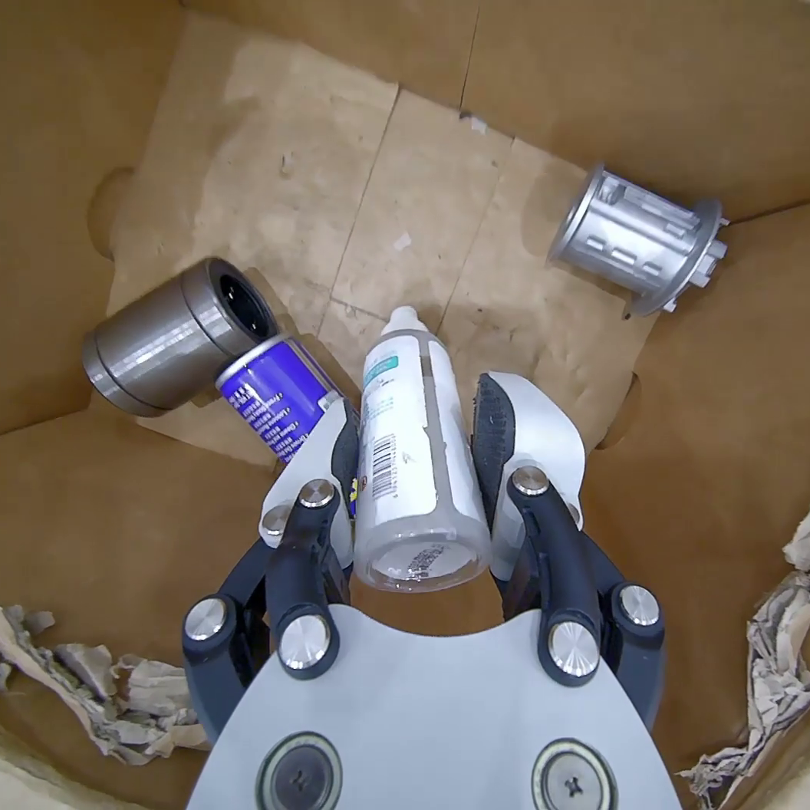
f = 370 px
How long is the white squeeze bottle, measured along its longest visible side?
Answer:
9.4 centimeters
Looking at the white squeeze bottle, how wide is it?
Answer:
3.1 centimeters
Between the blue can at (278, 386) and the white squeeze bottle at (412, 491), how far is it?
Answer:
10.0 centimeters
